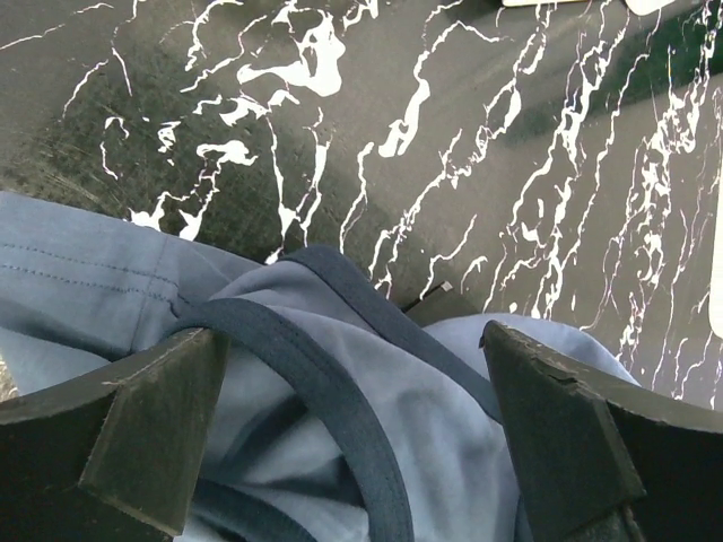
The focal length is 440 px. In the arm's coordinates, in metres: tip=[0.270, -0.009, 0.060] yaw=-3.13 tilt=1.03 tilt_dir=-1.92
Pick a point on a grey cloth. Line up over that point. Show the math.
Grey cloth: pixel (94, 285)
Spot straight below the gripper: (353, 331)
Offset right in the picture ≈ -0.079 m
Offset up in the picture ≈ 0.014 m
Picture right, in the arm's axes = (cos(yaw), sin(yaw)) = (cos(-3.13), sin(-3.13)) = (-1.000, -0.012)
Picture up, in the arm's axes = (-sin(yaw), cos(yaw)) = (0.012, -1.000)
Move = offset right * picture right + offset up * picture up = -0.079 * (-1.000, -0.012) + 0.014 * (0.012, -1.000) = (0.079, -0.013) m
New position = tip + move = (0.270, -0.009) + (0.079, -0.013) = (0.349, -0.022) m
Length of the move = sqrt(0.079^2 + (-0.013)^2) = 0.080 m
Already lined up (within 0.02 m)? 0.080 >= 0.02, so no
